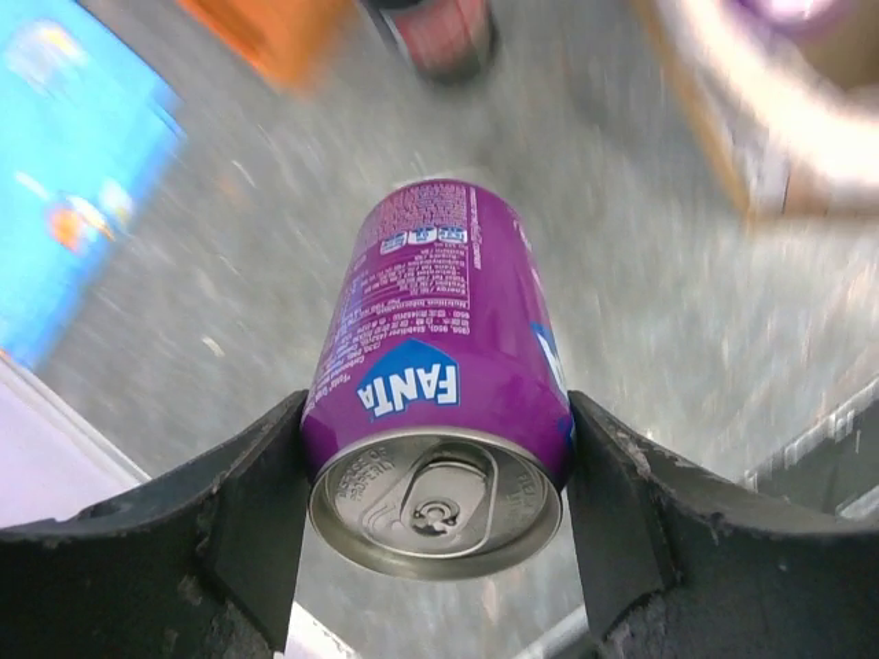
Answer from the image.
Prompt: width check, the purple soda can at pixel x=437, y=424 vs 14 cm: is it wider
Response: no

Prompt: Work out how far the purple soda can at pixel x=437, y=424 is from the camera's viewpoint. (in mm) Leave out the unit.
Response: 99

